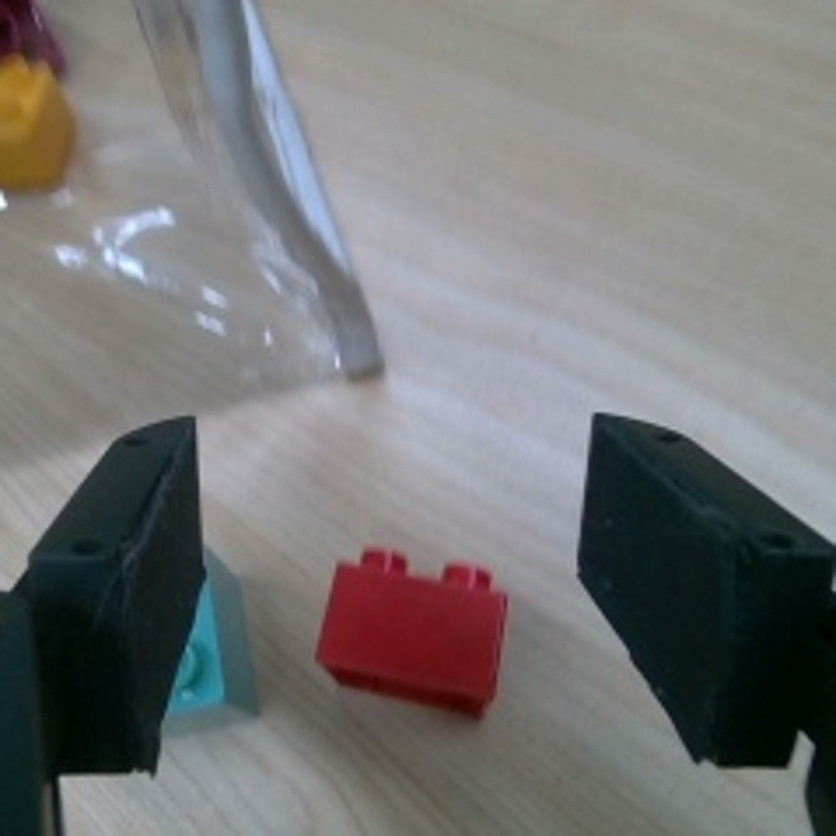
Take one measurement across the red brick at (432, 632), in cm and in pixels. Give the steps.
Actual size ≈ 3.2 cm
Edges: (325, 608), (503, 648)
Apparent size = sqrt((503 - 325)^2 + (648 - 608)^2) = 182 px
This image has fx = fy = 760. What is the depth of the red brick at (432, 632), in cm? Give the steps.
Distance = focal length * actual size / apparent size = 760 * 3.2 / 182 = 13.4 cm
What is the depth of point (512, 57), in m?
0.24
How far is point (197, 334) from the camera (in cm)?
20.6
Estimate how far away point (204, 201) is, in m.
0.23
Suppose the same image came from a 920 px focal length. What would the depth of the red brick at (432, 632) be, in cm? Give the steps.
Distance = focal length * actual size / apparent size = 920 * 3.2 / 182 = 16.2 cm
